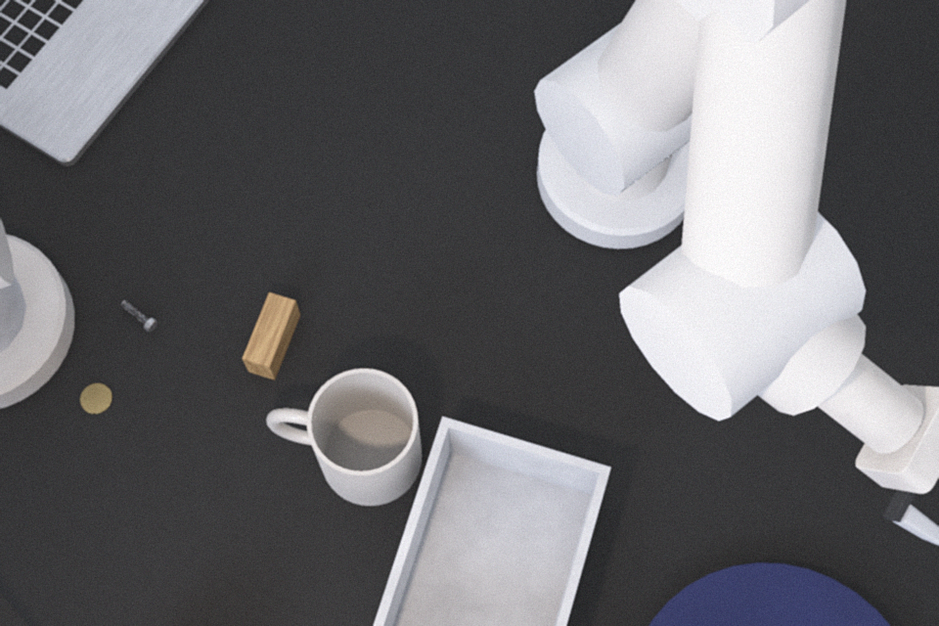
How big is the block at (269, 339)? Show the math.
Physical size ~ 6.4 cm
Edges: (256, 374), (286, 298)
Apparent size = sqrt((286 - 256)**2 + (374 - 298)**2) = 82 px
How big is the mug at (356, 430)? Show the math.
Physical size ~ 8.4 cm
Edges: (321, 468), (402, 384)
Apparent size = sqrt((402 - 321)**2 + (468 - 384)**2) = 117 px
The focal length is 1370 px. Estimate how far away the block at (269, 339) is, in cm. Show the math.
Distance from the camera = focal length * physical size / apparent size = 1370 * 6.4 / 82 = 106.9 cm
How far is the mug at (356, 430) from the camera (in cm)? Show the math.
Distance from the camera = focal length * physical size / apparent size = 1370 * 8.4 / 117 = 98.4 cm
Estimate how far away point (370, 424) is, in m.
1.082
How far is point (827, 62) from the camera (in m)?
0.751
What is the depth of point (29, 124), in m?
1.165
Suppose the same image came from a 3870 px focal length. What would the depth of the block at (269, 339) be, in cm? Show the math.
Distance from the camera = focal length * physical size / apparent size = 3870 * 6.4 / 82 = 302.0 cm
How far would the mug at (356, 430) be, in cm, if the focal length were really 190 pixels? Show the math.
Distance from the camera = focal length * physical size / apparent size = 190 * 8.4 / 117 = 13.6 cm
